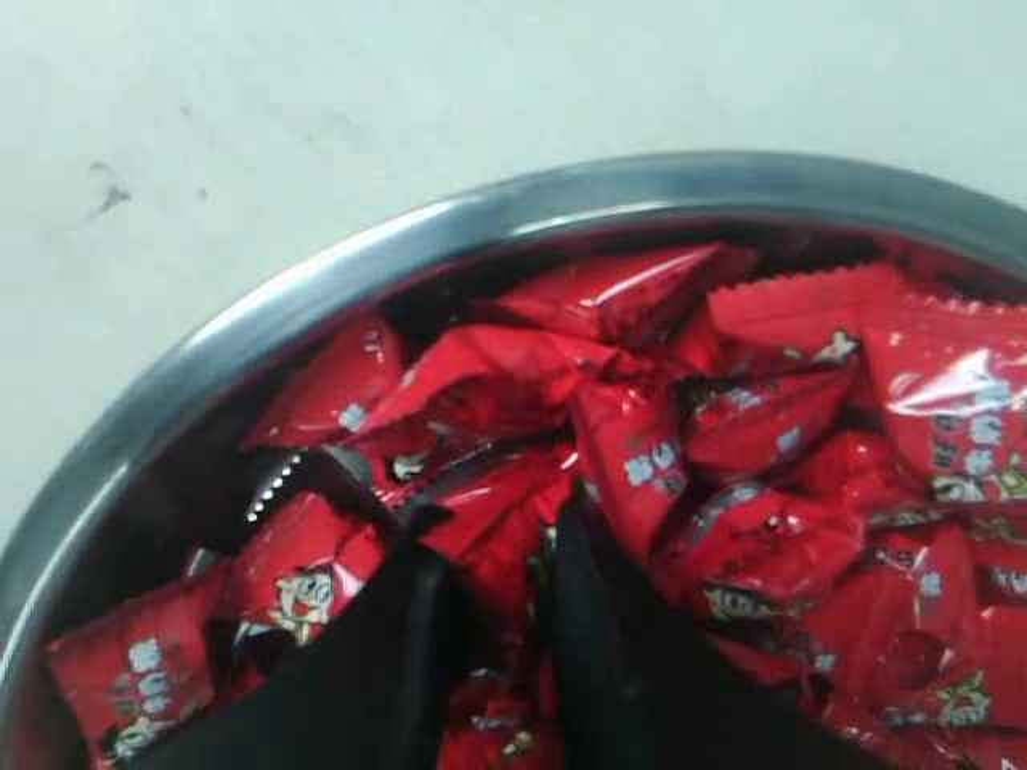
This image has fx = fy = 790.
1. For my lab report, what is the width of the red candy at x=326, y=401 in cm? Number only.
1.2
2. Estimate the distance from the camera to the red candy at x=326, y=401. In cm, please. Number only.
11.6
